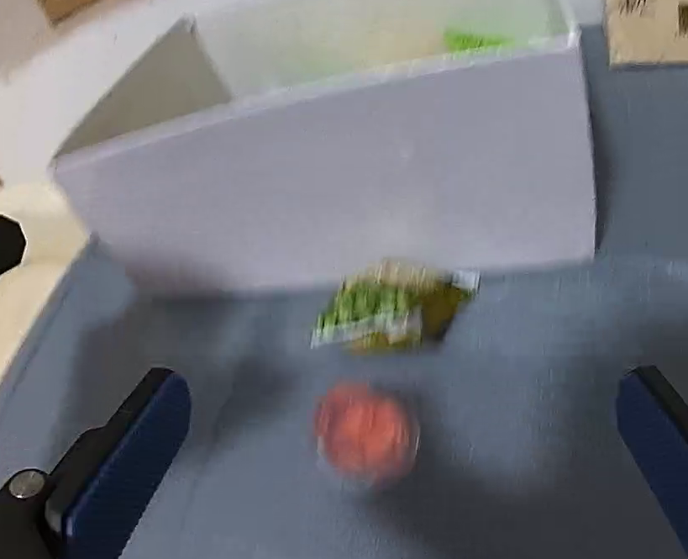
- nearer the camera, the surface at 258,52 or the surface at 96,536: the surface at 96,536
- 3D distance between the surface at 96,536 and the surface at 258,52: 39.7 centimetres
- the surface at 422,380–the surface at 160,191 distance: 15.7 centimetres
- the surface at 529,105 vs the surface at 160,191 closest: the surface at 529,105
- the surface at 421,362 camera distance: 23.6 centimetres
